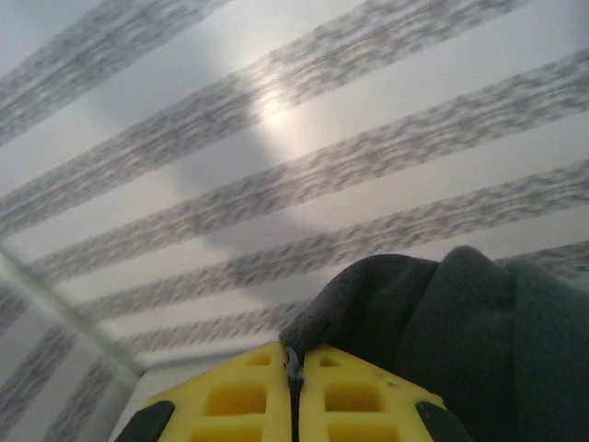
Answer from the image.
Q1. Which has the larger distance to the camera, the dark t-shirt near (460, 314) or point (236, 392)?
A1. the dark t-shirt near (460, 314)

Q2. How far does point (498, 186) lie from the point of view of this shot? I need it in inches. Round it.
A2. about 19in

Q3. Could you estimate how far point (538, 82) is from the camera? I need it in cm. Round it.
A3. about 39cm

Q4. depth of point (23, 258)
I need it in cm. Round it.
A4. about 74cm

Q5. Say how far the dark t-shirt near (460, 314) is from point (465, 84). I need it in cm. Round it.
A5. about 38cm

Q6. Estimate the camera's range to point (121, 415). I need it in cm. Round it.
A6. about 83cm

